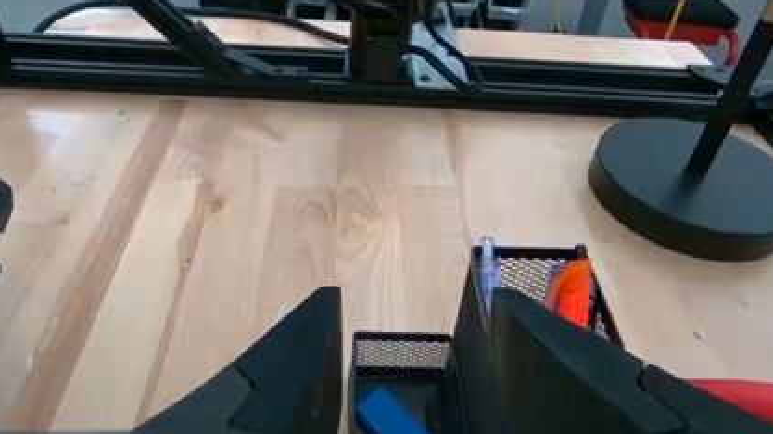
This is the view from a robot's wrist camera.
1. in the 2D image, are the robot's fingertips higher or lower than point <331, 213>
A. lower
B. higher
A. lower
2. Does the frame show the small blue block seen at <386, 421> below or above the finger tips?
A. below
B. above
A. below
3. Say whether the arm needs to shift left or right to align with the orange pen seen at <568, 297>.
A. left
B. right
B. right
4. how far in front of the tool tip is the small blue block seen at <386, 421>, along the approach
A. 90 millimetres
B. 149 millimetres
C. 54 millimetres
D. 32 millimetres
B. 149 millimetres
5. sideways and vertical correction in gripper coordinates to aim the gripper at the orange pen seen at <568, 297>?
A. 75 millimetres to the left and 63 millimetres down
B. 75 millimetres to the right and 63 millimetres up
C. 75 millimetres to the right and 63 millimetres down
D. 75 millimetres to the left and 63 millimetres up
C. 75 millimetres to the right and 63 millimetres down
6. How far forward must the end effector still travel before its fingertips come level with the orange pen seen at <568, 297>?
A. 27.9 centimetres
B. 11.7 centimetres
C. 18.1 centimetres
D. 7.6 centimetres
B. 11.7 centimetres
